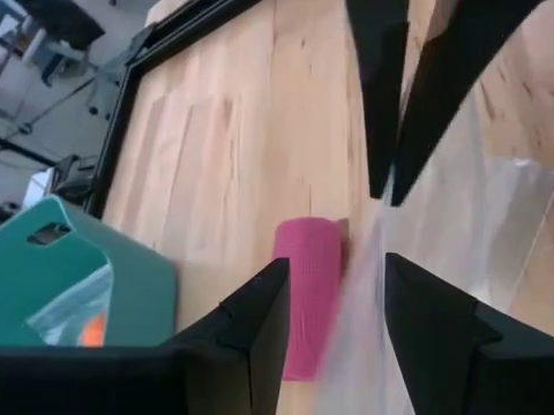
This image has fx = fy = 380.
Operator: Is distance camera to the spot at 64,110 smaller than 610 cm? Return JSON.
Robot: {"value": true}
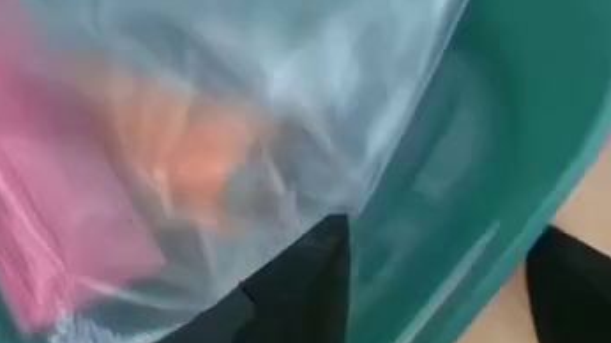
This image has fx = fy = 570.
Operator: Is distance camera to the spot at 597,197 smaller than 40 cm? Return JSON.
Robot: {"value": true}
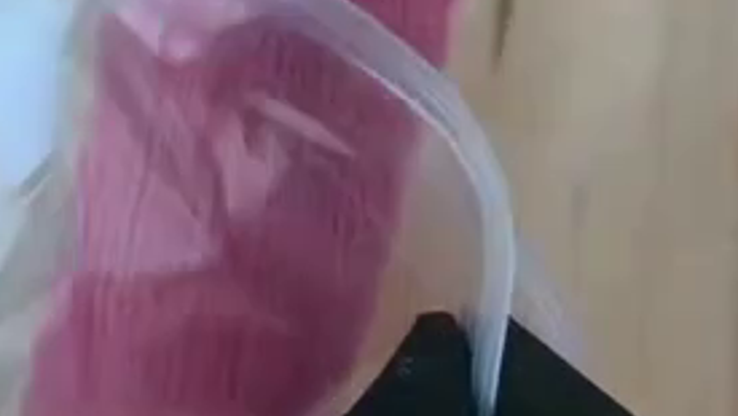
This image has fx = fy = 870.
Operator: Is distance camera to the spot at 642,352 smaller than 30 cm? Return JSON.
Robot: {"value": true}
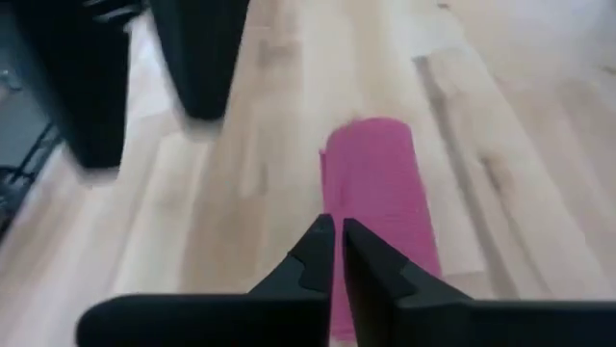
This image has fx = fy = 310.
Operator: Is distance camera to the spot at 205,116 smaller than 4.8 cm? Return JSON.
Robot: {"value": false}
